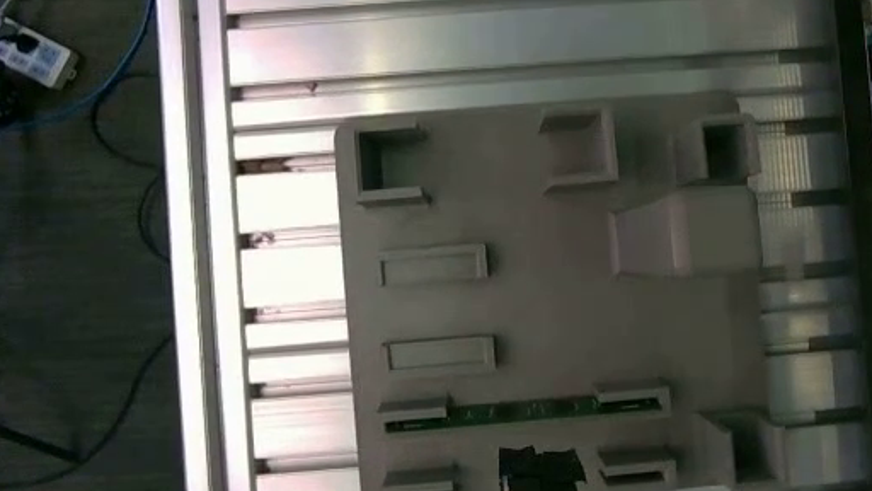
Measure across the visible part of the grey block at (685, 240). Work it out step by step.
Actual size ≈ 2.8 cm
Edges: (681, 190), (688, 275)
Size in pixels = sqrt((688 - 681)^2 + (275 - 190)^2) = 85 px
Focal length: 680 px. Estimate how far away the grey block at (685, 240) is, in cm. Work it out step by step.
Depth = focal length * actual size / size in pixels = 680 * 2.8 / 85 = 22.4 cm
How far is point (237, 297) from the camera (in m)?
0.358
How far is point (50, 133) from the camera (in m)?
1.184
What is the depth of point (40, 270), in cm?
117.3
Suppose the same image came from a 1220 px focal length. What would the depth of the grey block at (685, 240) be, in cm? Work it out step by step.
Depth = focal length * actual size / size in pixels = 1220 * 2.8 / 85 = 40.2 cm
